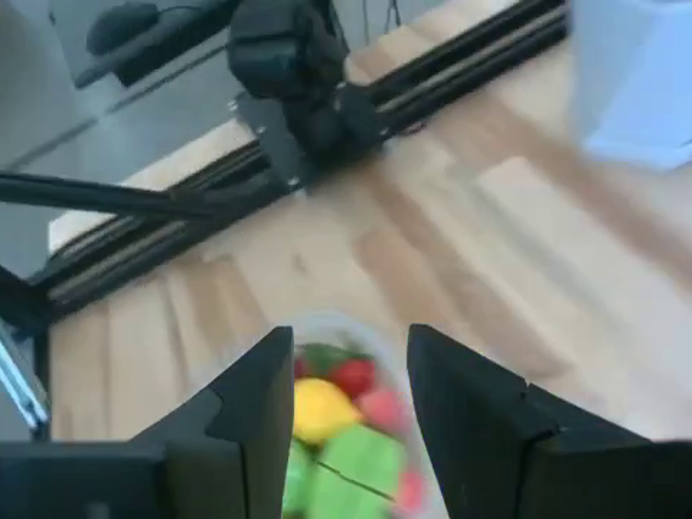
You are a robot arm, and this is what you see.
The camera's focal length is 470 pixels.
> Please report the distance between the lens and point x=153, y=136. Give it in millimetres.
The range from the camera to point x=153, y=136 is 2108 mm.
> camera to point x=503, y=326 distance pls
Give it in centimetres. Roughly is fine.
From the lens, point x=503, y=326 is about 35 cm away.
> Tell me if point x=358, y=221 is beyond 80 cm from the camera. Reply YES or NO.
NO.
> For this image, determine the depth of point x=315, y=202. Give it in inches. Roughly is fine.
The range from the camera to point x=315, y=202 is 19 in.
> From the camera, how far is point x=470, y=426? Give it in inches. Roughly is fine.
Seen from the camera, point x=470, y=426 lies at a depth of 3 in.
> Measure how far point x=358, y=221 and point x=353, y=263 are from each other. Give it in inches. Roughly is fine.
A straight line from point x=358, y=221 to point x=353, y=263 would be 2 in long.
